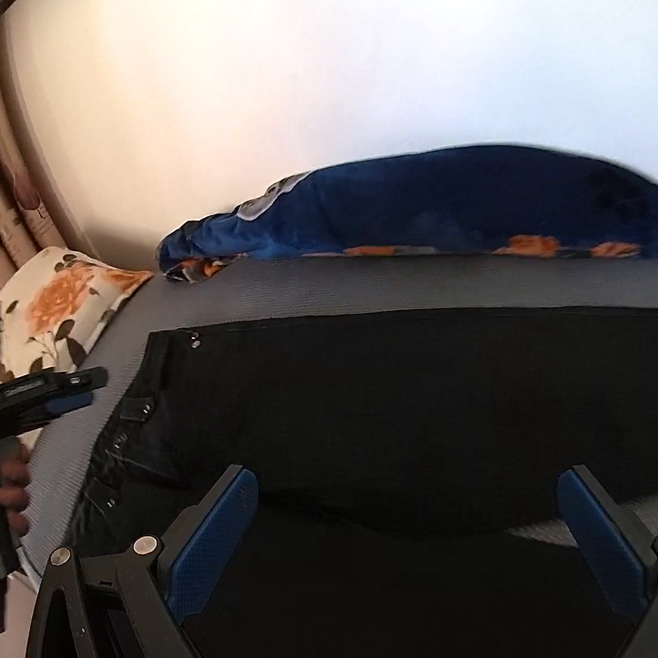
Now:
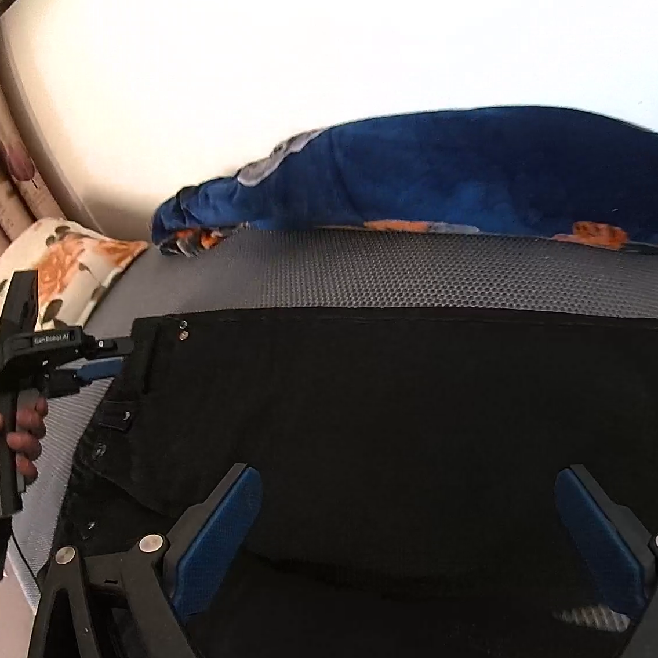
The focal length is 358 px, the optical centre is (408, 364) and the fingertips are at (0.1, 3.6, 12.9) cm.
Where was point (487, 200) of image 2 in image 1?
[439, 225]
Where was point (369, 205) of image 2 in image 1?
[347, 235]
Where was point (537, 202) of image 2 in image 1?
[480, 224]
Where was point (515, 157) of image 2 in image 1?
[461, 189]
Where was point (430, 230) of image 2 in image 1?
[396, 253]
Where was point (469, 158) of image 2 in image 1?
[424, 192]
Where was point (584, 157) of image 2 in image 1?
[515, 183]
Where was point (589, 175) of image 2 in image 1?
[520, 197]
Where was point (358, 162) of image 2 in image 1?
[337, 200]
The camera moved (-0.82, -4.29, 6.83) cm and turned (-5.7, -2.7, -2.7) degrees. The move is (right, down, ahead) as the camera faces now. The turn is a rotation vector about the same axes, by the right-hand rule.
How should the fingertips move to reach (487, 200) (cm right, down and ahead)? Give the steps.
Match in image 1: (439, 225)
Lens distortion: too large to triangulate
Depth by eye ≈ 27.4 cm
Right of the camera ≈ 6.7 cm
Down from the camera ≈ -13.9 cm
From the fingertips = (right, down, depth) - fingertips = (6.7, -13.9, 27.4) - (0.1, 3.6, 12.9) = (6.6, -17.5, 14.5) cm
Is that point where the fingertips would close? no
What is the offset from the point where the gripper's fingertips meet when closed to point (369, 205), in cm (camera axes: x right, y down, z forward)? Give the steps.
Match in image 1: (347, 235)
Lens distortion: too large to triangulate
Depth by eye ≈ 30.1 cm
Right of the camera ≈ -3.6 cm
Down from the camera ≈ -14.5 cm
From the fingertips = (right, down, depth) - fingertips = (-3.6, -14.5, 30.1) - (0.1, 3.6, 12.9) = (-3.7, -18.1, 17.2) cm
Is that point where the fingertips would close? no
